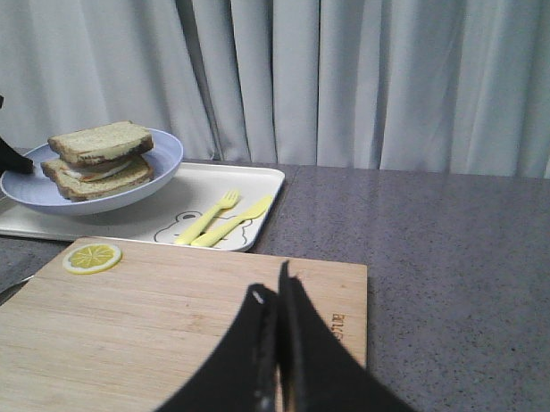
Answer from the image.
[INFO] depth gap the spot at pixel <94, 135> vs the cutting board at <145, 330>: 8.4 inches
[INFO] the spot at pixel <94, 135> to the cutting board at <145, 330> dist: 12.6 inches
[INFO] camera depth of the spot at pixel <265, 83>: 28.9 inches
